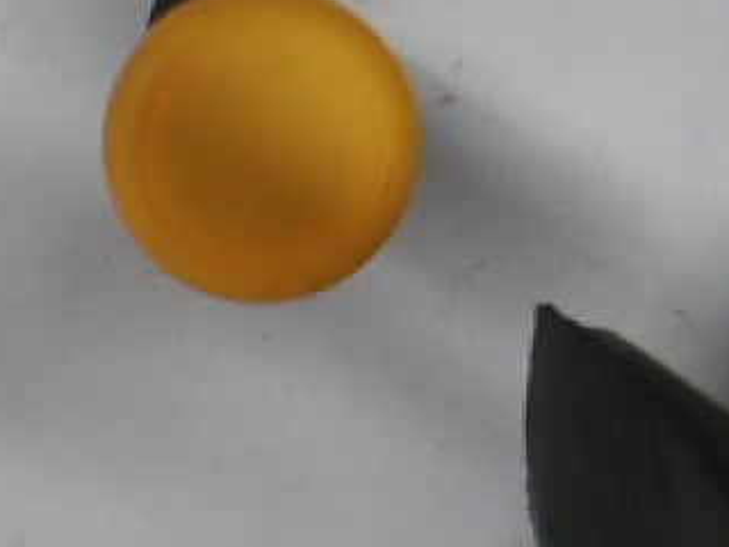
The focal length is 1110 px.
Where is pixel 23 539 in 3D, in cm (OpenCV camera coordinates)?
(-6.7, 5.2, 22.3)

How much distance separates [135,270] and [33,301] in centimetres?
2.1

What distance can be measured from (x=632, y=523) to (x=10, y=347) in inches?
5.52

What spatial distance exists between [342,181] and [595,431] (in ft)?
0.134

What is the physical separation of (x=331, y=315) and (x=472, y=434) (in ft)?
0.122

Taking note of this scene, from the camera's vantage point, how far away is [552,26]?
21.0 cm

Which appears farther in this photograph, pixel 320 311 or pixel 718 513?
pixel 320 311

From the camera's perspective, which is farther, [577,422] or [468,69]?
[468,69]

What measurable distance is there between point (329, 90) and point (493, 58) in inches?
3.38

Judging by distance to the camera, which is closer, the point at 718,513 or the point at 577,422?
the point at 718,513

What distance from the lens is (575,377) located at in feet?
0.403

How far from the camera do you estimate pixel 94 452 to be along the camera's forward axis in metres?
0.220

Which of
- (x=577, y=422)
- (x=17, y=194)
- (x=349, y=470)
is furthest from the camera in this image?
(x=349, y=470)

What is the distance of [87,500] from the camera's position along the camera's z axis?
0.730 feet

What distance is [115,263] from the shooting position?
21.1 cm

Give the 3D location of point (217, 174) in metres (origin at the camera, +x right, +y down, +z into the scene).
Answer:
(-0.018, -0.012, 0.132)

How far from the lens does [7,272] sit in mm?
208

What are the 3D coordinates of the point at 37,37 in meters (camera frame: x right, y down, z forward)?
(-0.060, -0.043, 0.197)

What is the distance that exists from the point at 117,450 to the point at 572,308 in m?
0.093

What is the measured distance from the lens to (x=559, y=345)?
128mm

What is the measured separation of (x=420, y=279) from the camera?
0.220 m

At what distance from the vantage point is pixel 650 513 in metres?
0.102

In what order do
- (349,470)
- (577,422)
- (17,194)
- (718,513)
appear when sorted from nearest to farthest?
(718,513) → (577,422) → (17,194) → (349,470)
